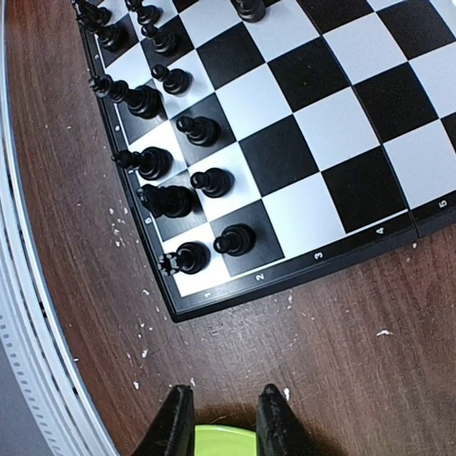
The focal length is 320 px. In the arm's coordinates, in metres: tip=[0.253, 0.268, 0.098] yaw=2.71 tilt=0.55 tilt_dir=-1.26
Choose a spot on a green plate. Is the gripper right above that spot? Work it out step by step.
Green plate: pixel (216, 441)
Where the gripper would land: (285, 319)
Gap right in the image ≈ -0.044 m
Gap up in the image ≈ -0.096 m
Image right, in the arm's axes = (cos(yaw), sin(yaw)) = (cos(2.71), sin(2.71)) = (-0.908, 0.418)
Image up, in the arm's axes = (-sin(yaw), cos(yaw)) = (-0.418, -0.908)
Move = gap right · image right + gap up · image up = -0.044 · (-0.908, 0.418) + (-0.096) · (-0.418, -0.908) = (0.080, 0.069) m
Goal = tip + move = (0.253, 0.268) + (0.080, 0.069) = (0.333, 0.337) m
Length of the move = √(0.080² + 0.069²) = 0.106 m
Lined up (within 0.02 m)? 0.106 ≥ 0.02, so no
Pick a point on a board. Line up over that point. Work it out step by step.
Board: pixel (370, 132)
Where the gripper would land: (285, 319)
Gap right in the image ≈ 0.046 m
Gap up in the image ≈ 0.096 m
Image right, in the arm's axes = (cos(yaw), sin(yaw)) = (cos(2.71), sin(2.71)) = (-0.908, 0.418)
Image up, in the arm's axes = (-sin(yaw), cos(yaw)) = (-0.418, -0.908)
Move = gap right · image right + gap up · image up = 0.046 · (-0.908, 0.418) + 0.096 · (-0.418, -0.908) = (-0.082, -0.068) m
Goal = tip + move = (0.253, 0.268) + (-0.082, -0.068) = (0.171, 0.200) m
Length of the move = √((-0.082)² + (-0.068)²) = 0.107 m
Lined up to begin with (within 0.02 m)? 0.107 ≥ 0.02, so no
